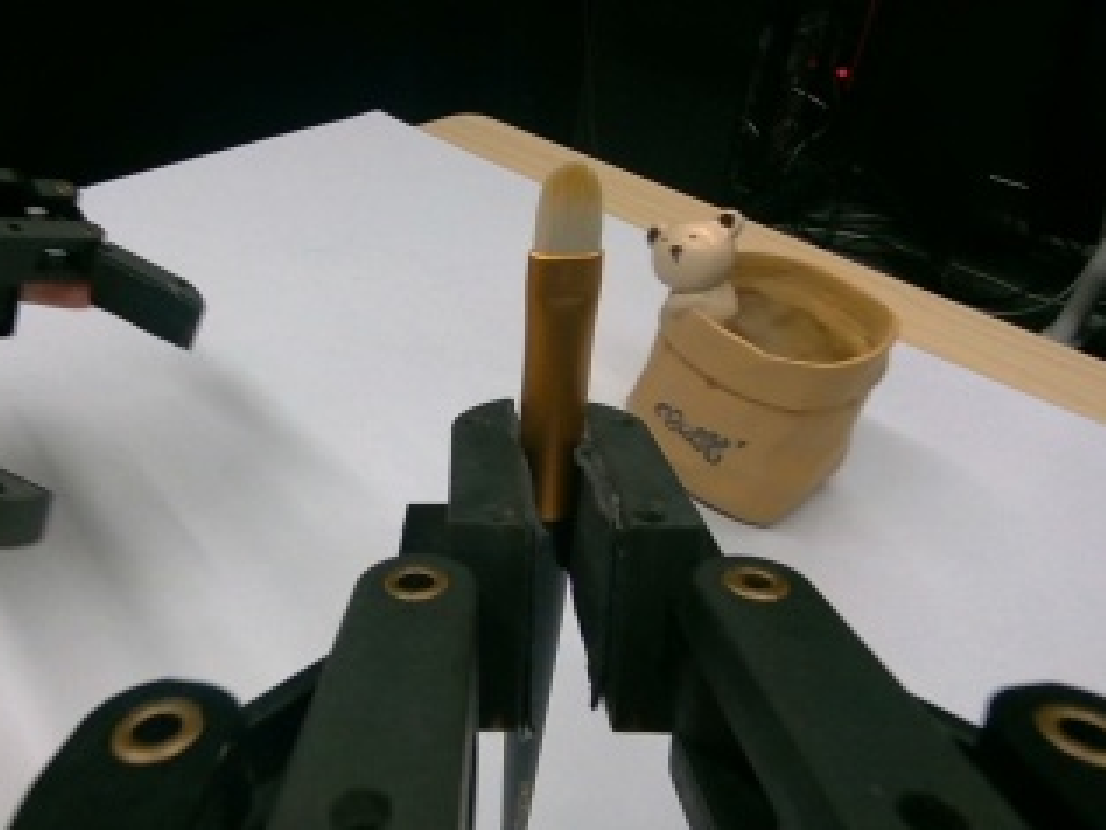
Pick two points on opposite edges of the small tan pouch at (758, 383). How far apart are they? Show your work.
Actual size ≈ 7.3 cm
Edge pixels: (658, 333), (849, 429)
Size in pixels = √((849 − 658)² + (429 − 333)²) = 214 px
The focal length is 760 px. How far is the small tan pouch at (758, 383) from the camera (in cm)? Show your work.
Distance from the camera = focal length × actual size / size in pixels = 760 × 7.3 / 214 = 25.9 cm
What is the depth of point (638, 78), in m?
1.539
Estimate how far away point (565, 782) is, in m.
0.214
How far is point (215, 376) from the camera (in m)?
0.360
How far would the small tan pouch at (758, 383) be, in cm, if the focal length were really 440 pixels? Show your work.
Distance from the camera = focal length × actual size / size in pixels = 440 × 7.3 / 214 = 15.0 cm
